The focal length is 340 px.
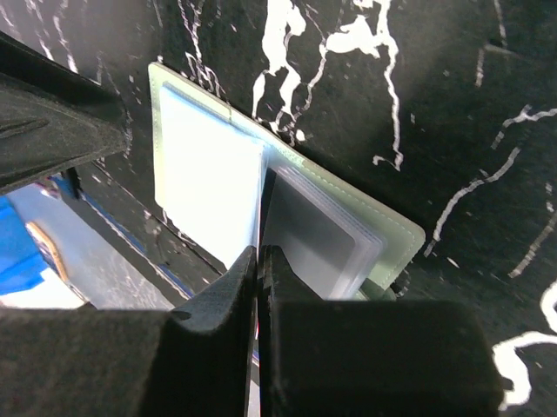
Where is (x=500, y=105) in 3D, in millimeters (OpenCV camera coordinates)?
(63, -30, 96)

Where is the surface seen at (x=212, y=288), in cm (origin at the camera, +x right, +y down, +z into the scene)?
(-1.8, 2.1, 9.5)

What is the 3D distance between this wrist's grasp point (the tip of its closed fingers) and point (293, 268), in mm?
31

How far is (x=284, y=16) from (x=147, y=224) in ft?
0.751

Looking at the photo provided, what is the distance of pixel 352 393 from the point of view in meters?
0.029

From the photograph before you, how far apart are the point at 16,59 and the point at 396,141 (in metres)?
0.184

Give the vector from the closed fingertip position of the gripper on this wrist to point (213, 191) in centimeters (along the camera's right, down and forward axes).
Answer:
(-2.9, -2.8, 4.3)

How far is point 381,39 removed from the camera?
0.350ft

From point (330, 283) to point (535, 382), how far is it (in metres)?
0.090

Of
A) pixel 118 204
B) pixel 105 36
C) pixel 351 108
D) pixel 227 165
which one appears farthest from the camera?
pixel 118 204

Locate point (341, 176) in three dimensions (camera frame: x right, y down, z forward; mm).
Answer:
(26, -15, 144)

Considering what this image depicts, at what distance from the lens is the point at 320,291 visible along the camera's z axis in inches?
6.58

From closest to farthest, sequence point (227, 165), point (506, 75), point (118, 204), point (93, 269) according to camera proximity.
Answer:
point (506, 75), point (227, 165), point (118, 204), point (93, 269)

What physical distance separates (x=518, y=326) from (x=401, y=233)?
0.055m

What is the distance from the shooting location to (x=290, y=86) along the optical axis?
0.447 ft

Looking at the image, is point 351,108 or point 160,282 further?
point 160,282

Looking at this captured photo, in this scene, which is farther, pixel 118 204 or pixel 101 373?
pixel 118 204

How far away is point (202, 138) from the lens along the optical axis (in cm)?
17.7

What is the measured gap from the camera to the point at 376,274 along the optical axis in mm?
153

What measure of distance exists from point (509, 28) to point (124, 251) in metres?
0.381

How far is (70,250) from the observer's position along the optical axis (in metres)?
0.573

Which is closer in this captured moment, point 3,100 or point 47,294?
point 3,100

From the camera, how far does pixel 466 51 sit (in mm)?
95

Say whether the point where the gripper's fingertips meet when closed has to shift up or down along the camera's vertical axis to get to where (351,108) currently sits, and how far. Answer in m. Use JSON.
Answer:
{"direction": "up", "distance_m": 0.055}

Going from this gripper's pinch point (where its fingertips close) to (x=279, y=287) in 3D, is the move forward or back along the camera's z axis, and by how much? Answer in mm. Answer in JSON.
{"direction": "back", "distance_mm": 54}

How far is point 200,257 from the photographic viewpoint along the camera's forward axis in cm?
27.2

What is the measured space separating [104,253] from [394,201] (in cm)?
41.3
